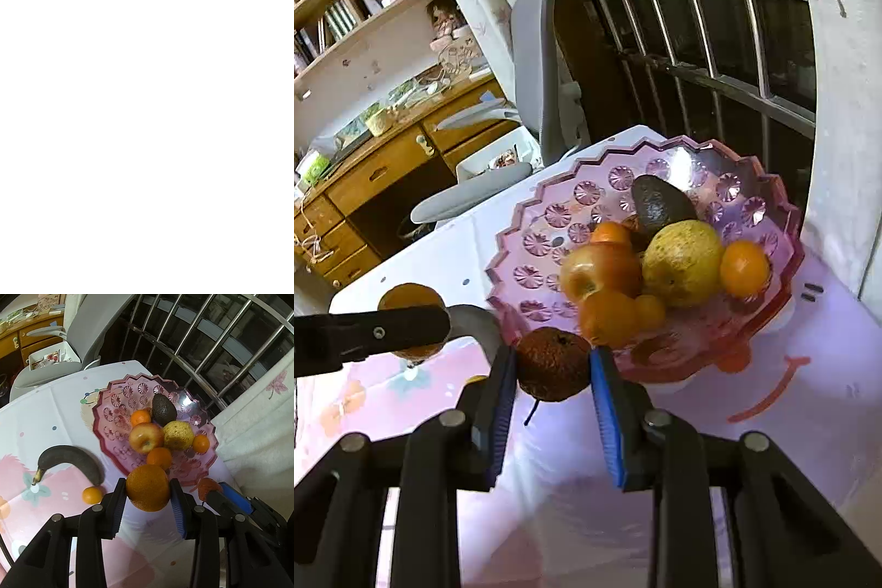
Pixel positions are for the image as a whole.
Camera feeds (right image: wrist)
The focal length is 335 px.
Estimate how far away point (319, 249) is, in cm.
120.4
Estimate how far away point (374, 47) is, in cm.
116.9
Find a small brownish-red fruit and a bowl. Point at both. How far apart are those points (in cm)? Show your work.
Small brownish-red fruit: at (555, 364), depth ≈ 11.4 cm
Bowl: at (547, 214), depth ≈ 35.8 cm
Difference across the image ≈ 9.2 cm
Depth difference = 35.8 − 11.4 = 24.4 cm
Distance = √(difference across the image² + depth difference²) = √(9.2² + 24.4²) = 26.1 cm
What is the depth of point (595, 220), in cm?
36.4
